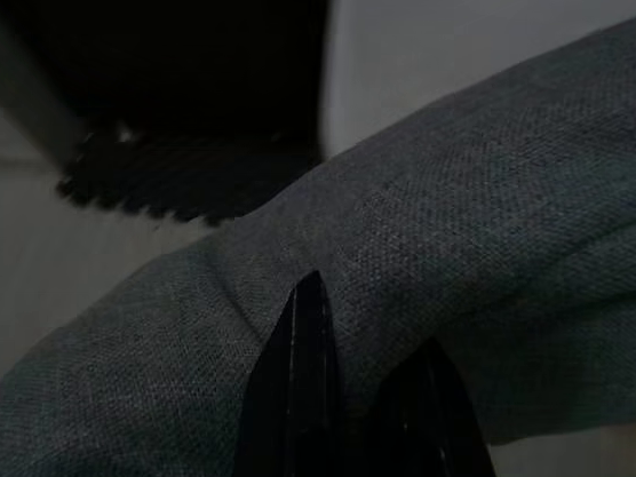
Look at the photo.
Input: What distance separates the spot at x=208, y=217 from the camera?
Output: about 90.1 centimetres
Input: Estimate the camera's range to the spot at x=179, y=295.
Output: about 12.0 centimetres
Input: The spot at x=247, y=395 is how far from the camera?
Output: about 7.5 centimetres
Input: What distance separates the spot at x=149, y=352 from the camera?
Output: about 9.9 centimetres
Input: In this image, is the spot at x=31, y=52 over 38 centimetres away from the camera?
Output: yes
Input: What is the distance between the camera and the spot at x=483, y=237?
Output: about 7.3 centimetres
